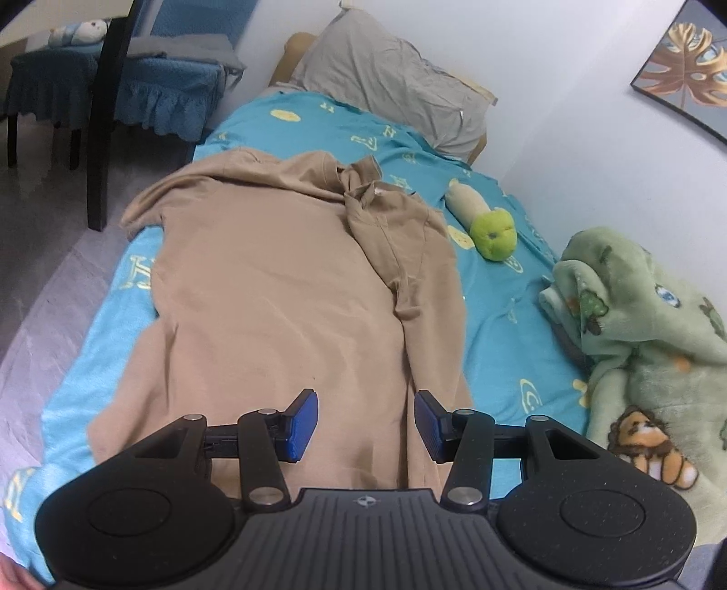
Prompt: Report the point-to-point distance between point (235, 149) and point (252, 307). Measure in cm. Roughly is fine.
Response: 28 cm.

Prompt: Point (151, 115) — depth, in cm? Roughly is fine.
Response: 69 cm.

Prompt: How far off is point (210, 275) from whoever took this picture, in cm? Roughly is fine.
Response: 28 cm.

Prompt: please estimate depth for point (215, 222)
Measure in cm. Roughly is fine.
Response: 32 cm.

